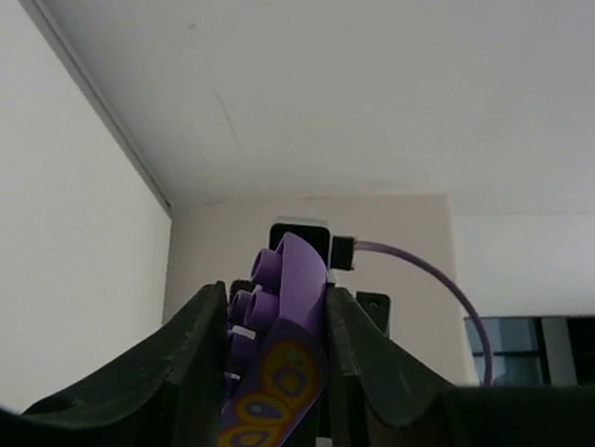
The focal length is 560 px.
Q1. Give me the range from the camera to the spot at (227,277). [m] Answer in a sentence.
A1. In this image, the depth of the spot at (227,277) is roughly 1.099 m.

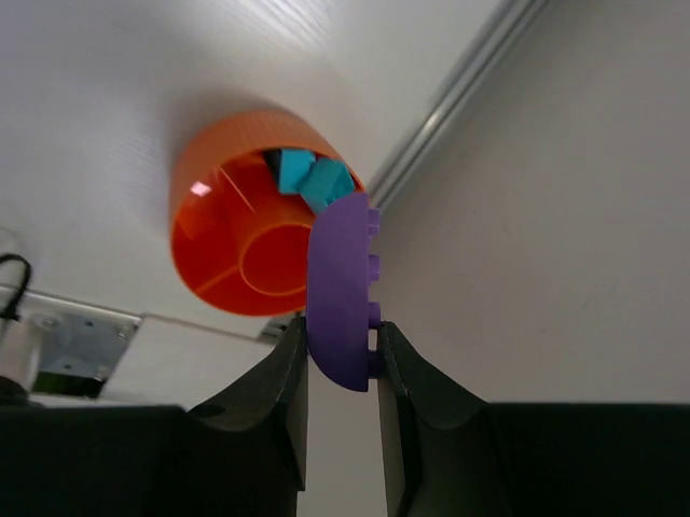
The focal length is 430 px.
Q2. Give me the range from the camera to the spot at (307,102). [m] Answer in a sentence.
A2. In this image, the depth of the spot at (307,102) is roughly 0.352 m.

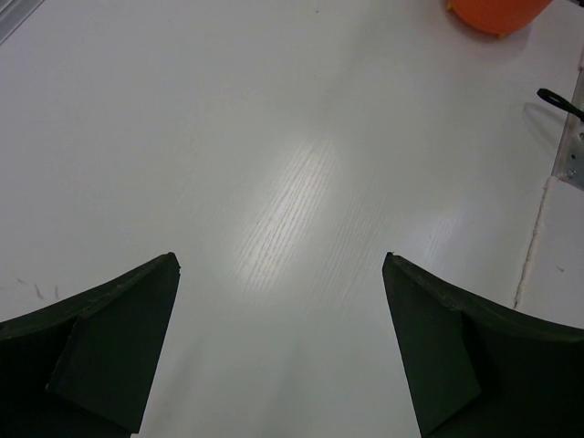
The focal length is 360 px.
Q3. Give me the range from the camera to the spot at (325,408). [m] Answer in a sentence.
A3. In this image, the depth of the spot at (325,408) is roughly 0.366 m.

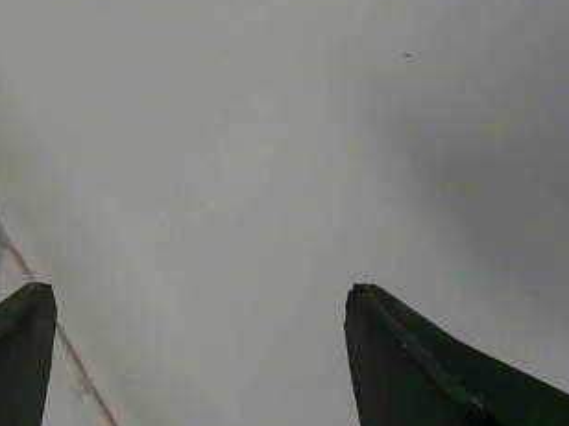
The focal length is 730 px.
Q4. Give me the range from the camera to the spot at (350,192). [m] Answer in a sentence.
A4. In this image, the depth of the spot at (350,192) is roughly 0.323 m.

